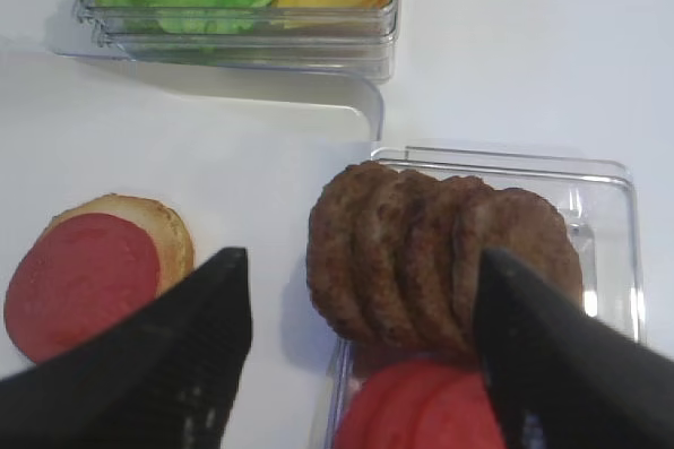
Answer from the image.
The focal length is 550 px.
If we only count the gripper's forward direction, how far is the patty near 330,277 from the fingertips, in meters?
approx. 0.099 m
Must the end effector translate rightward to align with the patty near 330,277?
no
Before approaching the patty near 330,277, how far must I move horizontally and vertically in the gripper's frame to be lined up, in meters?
0.014 m left, then 0.060 m down
